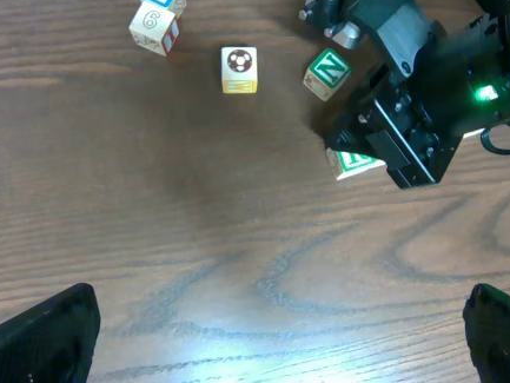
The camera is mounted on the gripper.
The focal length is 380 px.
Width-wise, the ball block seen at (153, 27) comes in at 38mm.
